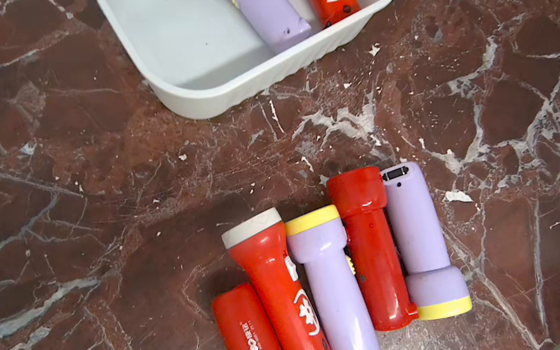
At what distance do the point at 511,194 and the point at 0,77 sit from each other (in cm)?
47.8

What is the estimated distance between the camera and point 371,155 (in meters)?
0.34

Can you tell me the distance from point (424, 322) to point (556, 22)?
36.4 centimetres

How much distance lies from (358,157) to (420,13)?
6.91 inches

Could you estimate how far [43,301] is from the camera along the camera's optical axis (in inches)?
9.93

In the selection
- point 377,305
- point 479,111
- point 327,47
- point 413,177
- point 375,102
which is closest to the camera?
point 377,305

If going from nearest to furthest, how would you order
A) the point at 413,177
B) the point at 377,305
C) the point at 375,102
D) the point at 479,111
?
the point at 377,305 < the point at 413,177 < the point at 375,102 < the point at 479,111

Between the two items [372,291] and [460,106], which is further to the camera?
[460,106]

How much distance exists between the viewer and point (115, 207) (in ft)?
0.92

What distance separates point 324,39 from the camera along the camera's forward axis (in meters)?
0.29

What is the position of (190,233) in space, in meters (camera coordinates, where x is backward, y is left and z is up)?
(-0.289, 0.075, -0.046)

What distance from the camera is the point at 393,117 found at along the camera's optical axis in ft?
1.18

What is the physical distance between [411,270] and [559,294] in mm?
167

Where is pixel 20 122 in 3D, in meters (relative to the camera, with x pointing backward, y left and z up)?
(-0.283, 0.214, 0.040)

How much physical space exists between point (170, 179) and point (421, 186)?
0.21 m

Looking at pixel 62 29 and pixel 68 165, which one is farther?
pixel 62 29

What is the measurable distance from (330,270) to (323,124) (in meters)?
0.13

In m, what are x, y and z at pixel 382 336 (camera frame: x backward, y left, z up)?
(-0.300, -0.086, -0.129)

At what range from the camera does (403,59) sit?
38.1cm

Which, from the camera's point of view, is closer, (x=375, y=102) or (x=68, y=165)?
(x=68, y=165)

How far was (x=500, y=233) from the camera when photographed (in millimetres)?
351

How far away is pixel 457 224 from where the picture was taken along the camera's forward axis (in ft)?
1.13

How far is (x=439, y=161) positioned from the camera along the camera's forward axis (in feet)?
1.18
